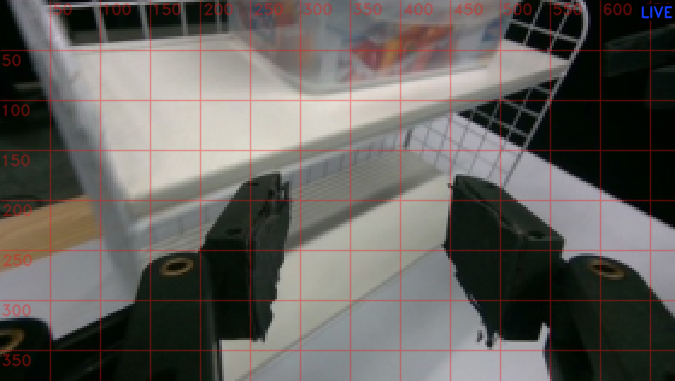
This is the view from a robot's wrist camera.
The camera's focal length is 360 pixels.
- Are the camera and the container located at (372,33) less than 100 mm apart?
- no
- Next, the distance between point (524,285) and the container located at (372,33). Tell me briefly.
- Approximately 163 mm.
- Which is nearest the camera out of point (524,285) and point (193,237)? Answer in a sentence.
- Pretty sure it's point (524,285).
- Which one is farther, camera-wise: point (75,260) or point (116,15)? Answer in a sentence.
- The farther one is point (116,15).
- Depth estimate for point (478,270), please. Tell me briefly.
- About 89 mm from the camera.
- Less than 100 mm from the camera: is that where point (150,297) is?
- yes
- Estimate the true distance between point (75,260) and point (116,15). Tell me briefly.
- Around 1679 mm.
